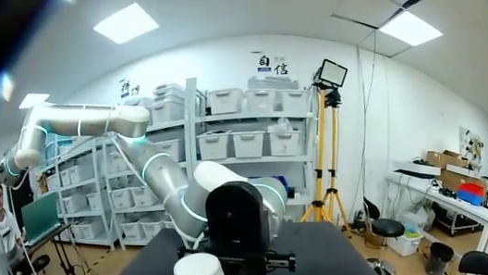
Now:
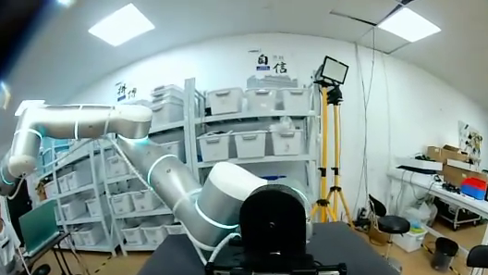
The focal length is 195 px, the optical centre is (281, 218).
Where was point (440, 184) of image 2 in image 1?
[437, 189]
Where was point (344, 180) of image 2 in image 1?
[340, 182]
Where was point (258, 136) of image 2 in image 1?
[256, 136]
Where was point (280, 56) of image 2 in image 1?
[281, 57]
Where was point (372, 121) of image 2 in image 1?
[371, 125]
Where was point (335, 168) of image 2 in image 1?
[331, 170]
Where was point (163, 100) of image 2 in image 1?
[165, 98]
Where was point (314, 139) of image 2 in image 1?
[312, 140]
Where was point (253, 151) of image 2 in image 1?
[251, 151]
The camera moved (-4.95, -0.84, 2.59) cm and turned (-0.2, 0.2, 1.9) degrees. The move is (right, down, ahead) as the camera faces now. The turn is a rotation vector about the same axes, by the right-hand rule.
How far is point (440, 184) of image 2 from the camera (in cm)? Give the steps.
In image 1: (437, 189)
Lens distortion: too large to triangulate
Estimated depth ≈ 145.2 cm
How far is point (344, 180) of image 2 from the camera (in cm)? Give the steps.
In image 1: (340, 182)
Lens distortion: small
With the camera's turn undone = (340, 182) rotated by (0.2, -0.2, -1.9) degrees = (338, 179)
Disparity in x = 338 - 344 = -6 px, too small to triangulate
Estimated depth ≈ 230.8 cm
